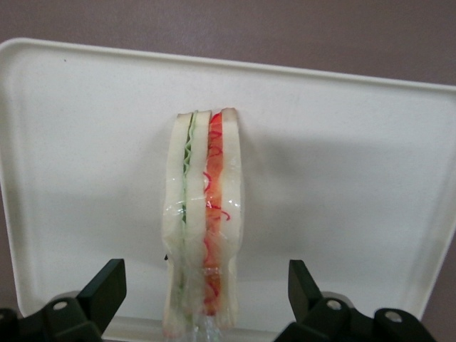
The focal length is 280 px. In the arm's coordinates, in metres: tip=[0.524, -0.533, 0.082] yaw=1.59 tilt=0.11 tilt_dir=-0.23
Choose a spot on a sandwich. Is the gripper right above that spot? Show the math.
Sandwich: at (203, 221)
Where the gripper would land: (209, 263)
Offset right in the picture ≈ -0.004 m
Offset up in the picture ≈ 0.024 m
Picture right, in the arm's axes = (cos(yaw), sin(yaw)) = (cos(1.59), sin(1.59)) = (-0.019, 1.000)
Picture up, in the arm's axes = (-sin(yaw), cos(yaw)) = (-1.000, -0.019)
Move = offset right × picture right + offset up × picture up = -0.004 × (-0.019, 1.000) + 0.024 × (-1.000, -0.019) = (-0.024, -0.004) m
New position = tip + move = (0.524, -0.533) + (-0.024, -0.004) = (0.500, -0.537) m
Length of the move = √((-0.024)² + (-0.004)²) = 0.024 m
Lined up (within 0.02 m)? 0.024 ≥ 0.02, so no
